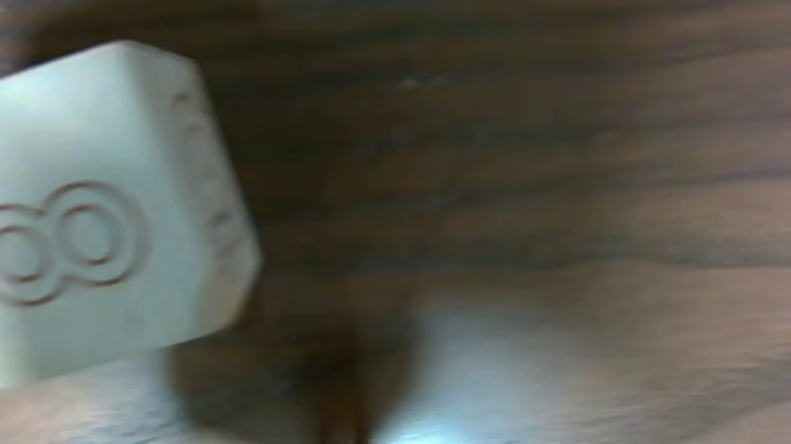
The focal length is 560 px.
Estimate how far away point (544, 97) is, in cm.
8.0
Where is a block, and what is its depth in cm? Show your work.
Position in the image: (54, 178)
Endpoints: (13, 76), (108, 360)
Apparent size = √((108 - 13)² + (360 - 76)²) = 299 px
Real size ≈ 3.0 cm
Depth = focal length · real size / apparent size = 560 · 3.0 / 299 = 5.6 cm
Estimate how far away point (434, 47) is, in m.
0.078
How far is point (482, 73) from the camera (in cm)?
7.9
